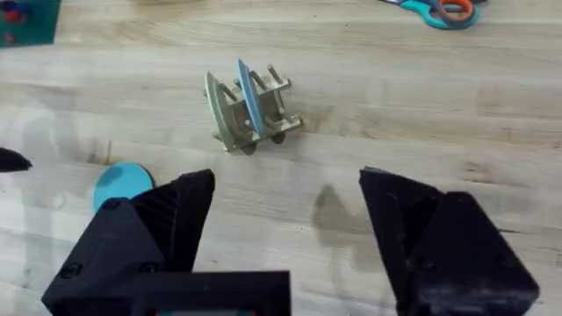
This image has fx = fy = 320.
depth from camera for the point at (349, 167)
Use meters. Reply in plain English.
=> The distance from the camera to the point at (349, 167) is 0.466 meters.
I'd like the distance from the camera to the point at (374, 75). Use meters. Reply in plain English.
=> As far as I can tell, the point at (374, 75) is 0.481 meters from the camera.
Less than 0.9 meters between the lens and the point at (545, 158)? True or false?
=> True
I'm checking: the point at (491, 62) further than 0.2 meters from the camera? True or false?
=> True
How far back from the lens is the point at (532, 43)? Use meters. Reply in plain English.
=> The camera depth at the point at (532, 43) is 0.438 meters.
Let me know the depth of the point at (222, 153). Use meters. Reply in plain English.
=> The camera is separated from the point at (222, 153) by 0.515 meters.
